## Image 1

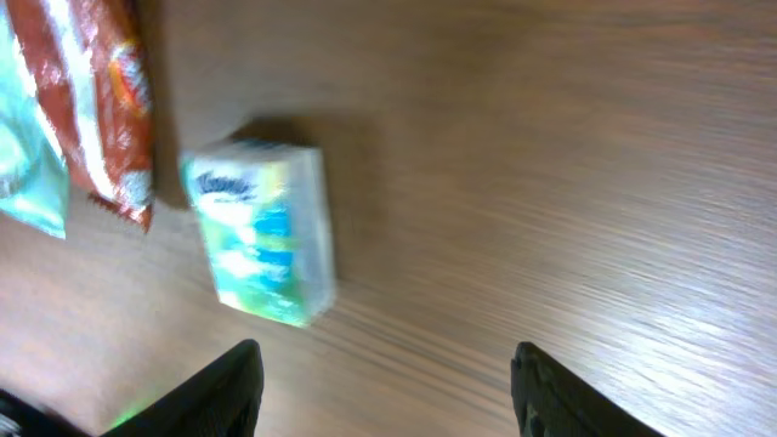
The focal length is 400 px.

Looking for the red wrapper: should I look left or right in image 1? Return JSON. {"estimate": "left"}
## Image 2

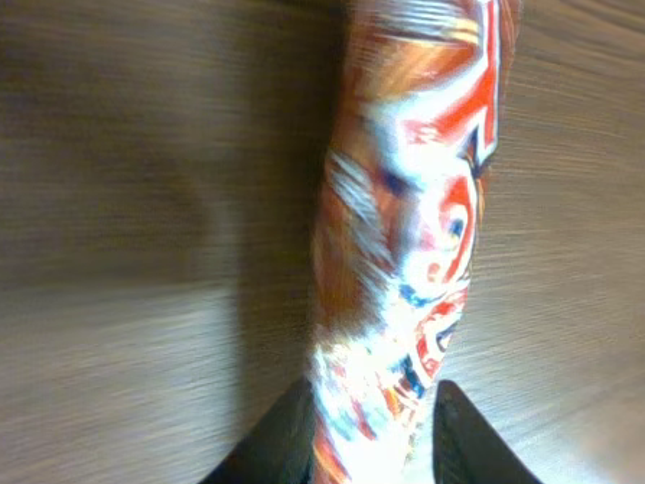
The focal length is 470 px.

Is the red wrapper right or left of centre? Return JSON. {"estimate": "right"}
